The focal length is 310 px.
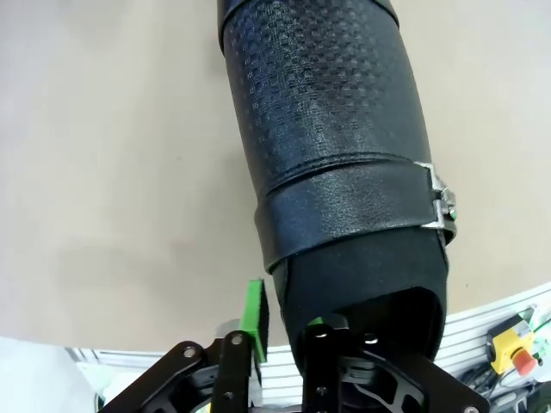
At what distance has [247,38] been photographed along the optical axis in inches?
4.10

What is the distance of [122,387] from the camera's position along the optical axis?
0.409 m

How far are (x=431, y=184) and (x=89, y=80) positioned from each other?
0.597ft

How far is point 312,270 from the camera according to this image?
3.74 inches

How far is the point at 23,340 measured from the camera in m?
0.234

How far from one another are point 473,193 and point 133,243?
0.758ft

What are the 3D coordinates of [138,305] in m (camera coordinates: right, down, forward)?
(-0.104, 0.071, 0.212)

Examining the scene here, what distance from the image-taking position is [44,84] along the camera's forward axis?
0.472ft

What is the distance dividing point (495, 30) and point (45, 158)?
0.302 metres

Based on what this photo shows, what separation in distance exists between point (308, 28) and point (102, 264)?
19.6 centimetres

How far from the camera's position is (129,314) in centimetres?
21.5

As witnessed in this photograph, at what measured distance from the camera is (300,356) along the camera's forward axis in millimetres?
106

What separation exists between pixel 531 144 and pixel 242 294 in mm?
237

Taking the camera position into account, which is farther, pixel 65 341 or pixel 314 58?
pixel 65 341

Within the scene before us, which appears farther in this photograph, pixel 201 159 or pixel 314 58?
pixel 201 159

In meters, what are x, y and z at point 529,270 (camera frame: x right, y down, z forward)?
(0.231, 0.054, 0.217)

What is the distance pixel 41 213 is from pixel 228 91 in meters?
0.158

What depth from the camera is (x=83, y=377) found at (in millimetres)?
438

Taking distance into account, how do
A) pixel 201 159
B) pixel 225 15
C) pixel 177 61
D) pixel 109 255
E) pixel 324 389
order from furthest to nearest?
1. pixel 109 255
2. pixel 201 159
3. pixel 177 61
4. pixel 225 15
5. pixel 324 389

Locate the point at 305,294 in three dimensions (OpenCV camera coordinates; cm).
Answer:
(0.9, 2.6, 9.6)

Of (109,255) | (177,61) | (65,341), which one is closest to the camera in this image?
(177,61)

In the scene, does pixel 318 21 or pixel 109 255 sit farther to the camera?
pixel 109 255

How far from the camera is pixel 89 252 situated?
0.630 ft
